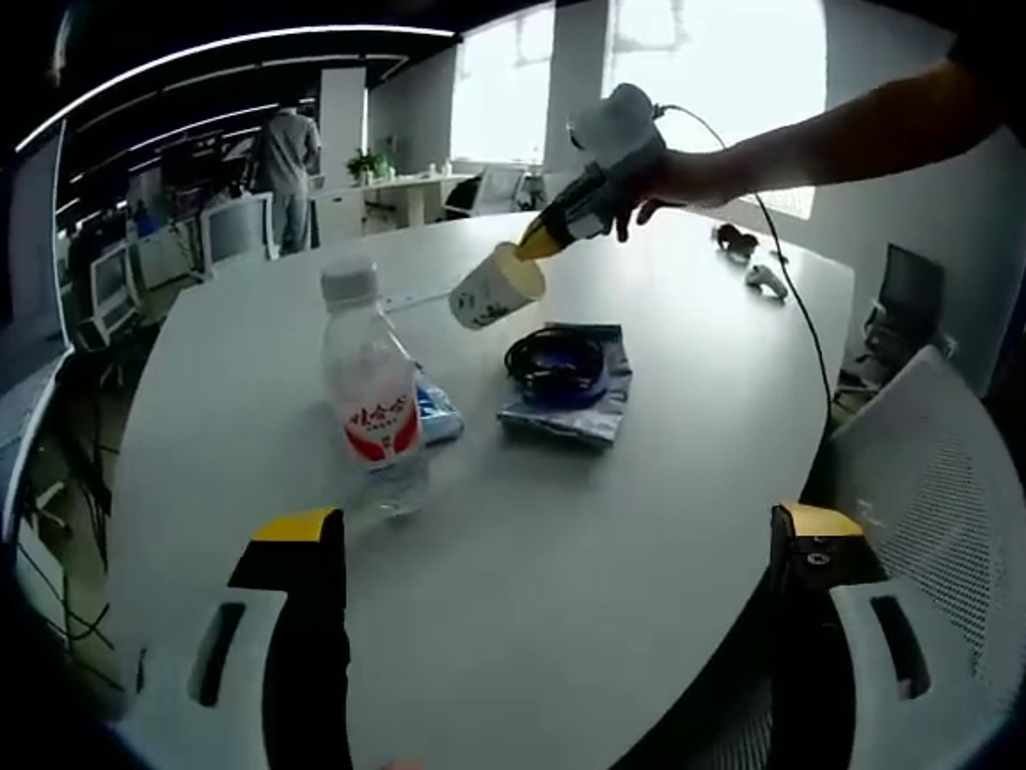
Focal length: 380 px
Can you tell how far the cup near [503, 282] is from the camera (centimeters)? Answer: Roughly 33.4 centimeters.
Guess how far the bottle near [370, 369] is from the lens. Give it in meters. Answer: Depth: 0.186 meters.
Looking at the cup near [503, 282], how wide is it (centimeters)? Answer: I'd estimate 5.5 centimeters.
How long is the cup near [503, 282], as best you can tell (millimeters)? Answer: Estimated 90 millimeters.
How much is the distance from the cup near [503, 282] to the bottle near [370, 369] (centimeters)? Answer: roughly 17.4 centimeters
